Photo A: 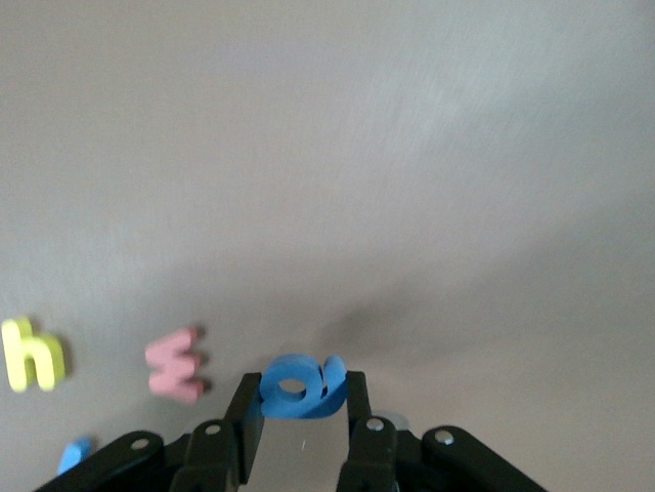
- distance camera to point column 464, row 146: 18 centimeters
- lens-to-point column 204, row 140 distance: 19 centimeters
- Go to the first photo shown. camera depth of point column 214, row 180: 19 centimeters
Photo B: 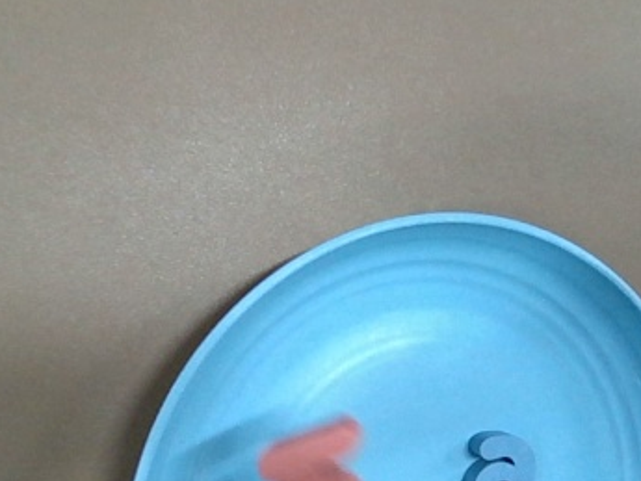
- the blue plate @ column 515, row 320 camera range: 24 centimeters
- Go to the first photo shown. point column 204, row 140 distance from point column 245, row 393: 12 centimeters
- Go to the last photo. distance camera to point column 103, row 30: 22 centimeters
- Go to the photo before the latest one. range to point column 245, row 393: 14 centimeters
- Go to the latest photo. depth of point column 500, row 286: 24 centimeters
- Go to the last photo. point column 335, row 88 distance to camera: 24 centimeters
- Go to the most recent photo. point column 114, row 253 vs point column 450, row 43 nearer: Point column 114, row 253
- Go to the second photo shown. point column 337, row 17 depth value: 24 centimeters
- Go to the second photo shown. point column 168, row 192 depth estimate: 22 centimeters
